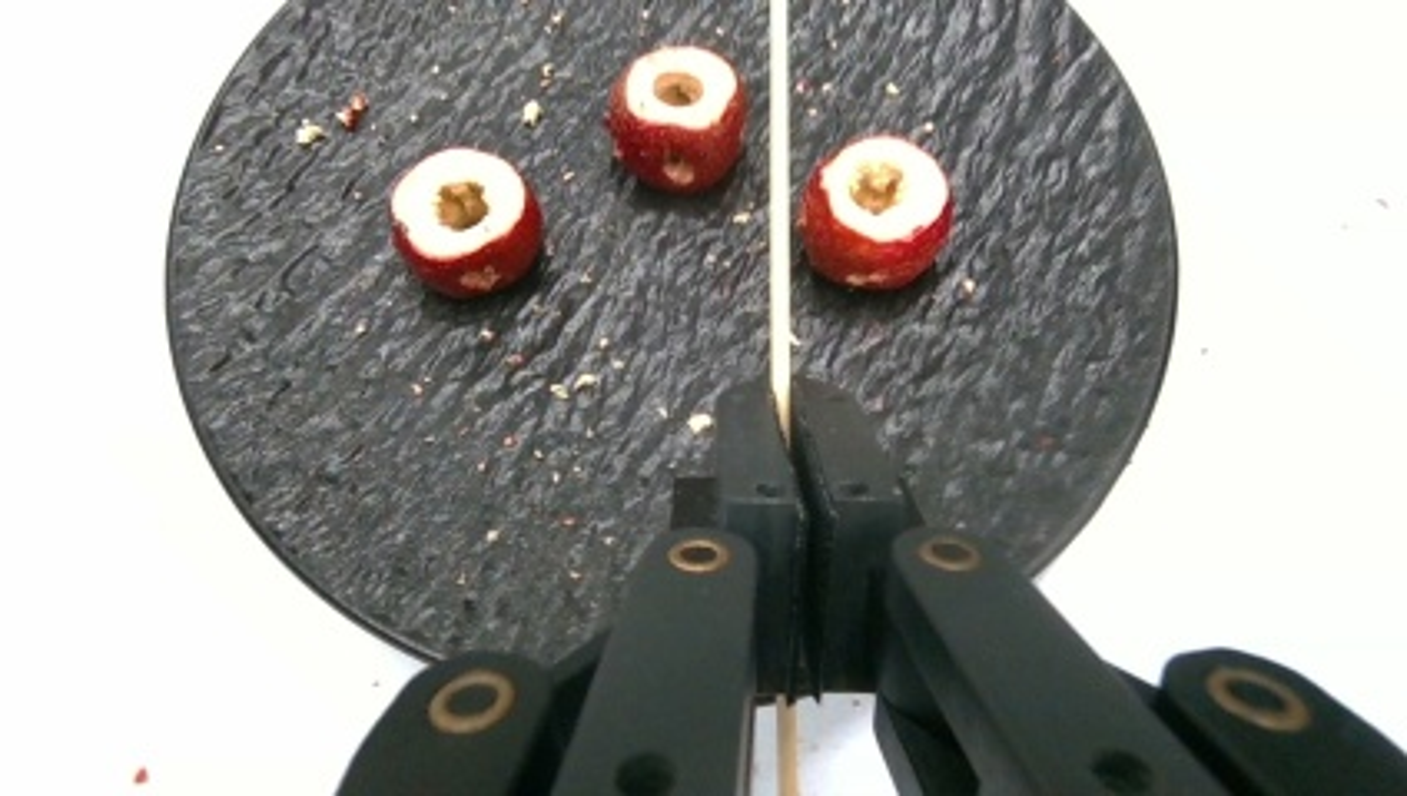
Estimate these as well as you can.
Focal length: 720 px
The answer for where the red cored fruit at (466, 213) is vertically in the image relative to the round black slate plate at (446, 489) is up.
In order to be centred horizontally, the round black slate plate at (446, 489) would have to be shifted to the right.
